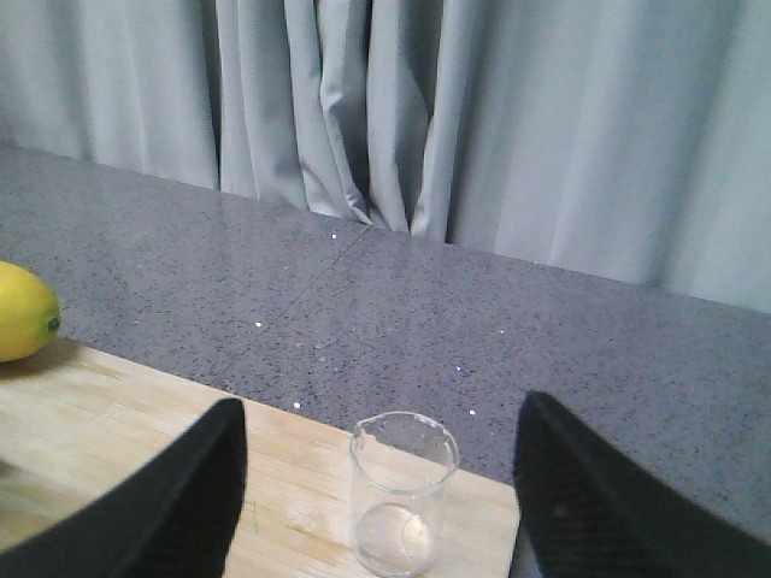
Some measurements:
What distance along the pointing axis separates the jaws from the lemon? Give it in centimeters. Reply in plain English. Answer: The lemon: 23.3 cm.
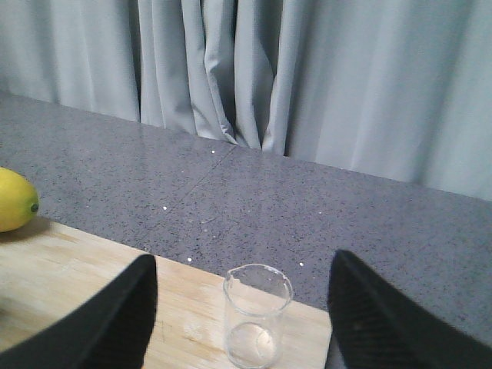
What distance along the pointing axis separates the jaws from the lemon? Give it in centimeters. Reply in plain English. Answer: The lemon: 23.3 cm.
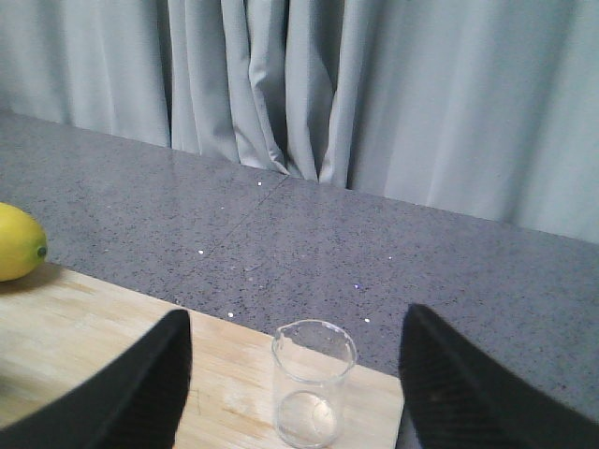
What distance along the pointing axis separates the jaws from the lemon? Give it in centimeters. Reply in plain English. Answer: The lemon: 23.3 cm.
